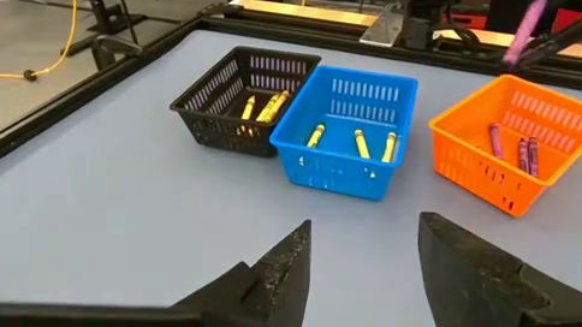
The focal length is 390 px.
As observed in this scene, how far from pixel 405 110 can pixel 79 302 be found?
33.2 cm

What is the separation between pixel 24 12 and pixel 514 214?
379.1cm

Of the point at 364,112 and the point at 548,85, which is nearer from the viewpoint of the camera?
the point at 364,112

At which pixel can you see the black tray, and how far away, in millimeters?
(203, 101), 435 millimeters

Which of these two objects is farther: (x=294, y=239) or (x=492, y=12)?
(x=492, y=12)

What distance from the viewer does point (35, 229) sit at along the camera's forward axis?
0.346 metres

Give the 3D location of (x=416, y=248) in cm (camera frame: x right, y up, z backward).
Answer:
(10.3, -6.9, -31.0)

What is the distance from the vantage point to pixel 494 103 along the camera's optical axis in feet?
1.369

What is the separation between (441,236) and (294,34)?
577 mm

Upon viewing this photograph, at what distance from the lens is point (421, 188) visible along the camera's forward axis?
0.363 m

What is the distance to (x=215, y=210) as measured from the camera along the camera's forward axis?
352 mm

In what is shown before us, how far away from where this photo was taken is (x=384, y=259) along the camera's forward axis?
11.97 inches

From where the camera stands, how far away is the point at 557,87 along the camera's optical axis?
0.493 meters

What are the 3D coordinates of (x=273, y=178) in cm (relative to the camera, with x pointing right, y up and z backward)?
(-1.6, -1.5, -38.3)

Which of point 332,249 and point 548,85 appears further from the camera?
point 548,85

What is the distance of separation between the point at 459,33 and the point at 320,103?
0.278 metres

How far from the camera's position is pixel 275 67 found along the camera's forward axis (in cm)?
49.0

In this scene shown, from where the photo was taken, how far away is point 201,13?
0.688 metres
